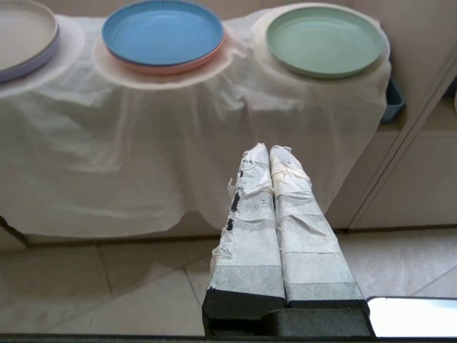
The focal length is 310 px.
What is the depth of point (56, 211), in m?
0.500
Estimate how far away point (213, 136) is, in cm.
50.6
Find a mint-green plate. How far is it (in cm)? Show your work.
Pixel: (325, 40)
Endpoints: (266, 36), (386, 49)
Size in pixels = sqrt((386 - 266)**2 + (49 - 36)**2) = 121 px
True size ~ 20.6 cm
Distance = focal length * true size / size in pixels = 310 * 20.6 / 121 = 52.8 cm
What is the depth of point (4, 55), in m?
0.490
